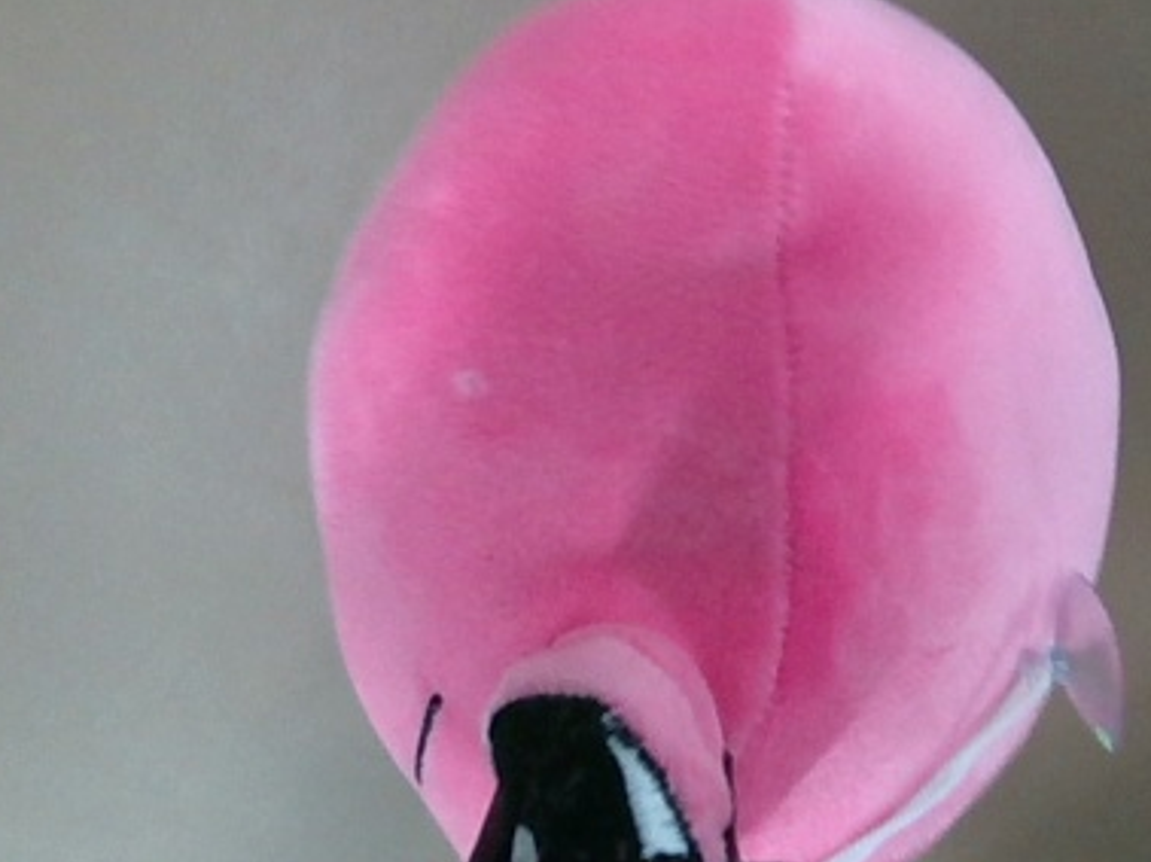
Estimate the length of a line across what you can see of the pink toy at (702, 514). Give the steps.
True span: about 16.0 cm
Edge pixels: (343, 641), (1116, 370)
Span in the image = sqrt((1116 - 343)^2 + (641 - 370)^2) = 819 px
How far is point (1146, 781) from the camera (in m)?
0.749
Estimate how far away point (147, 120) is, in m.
0.540
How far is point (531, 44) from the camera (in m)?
0.193
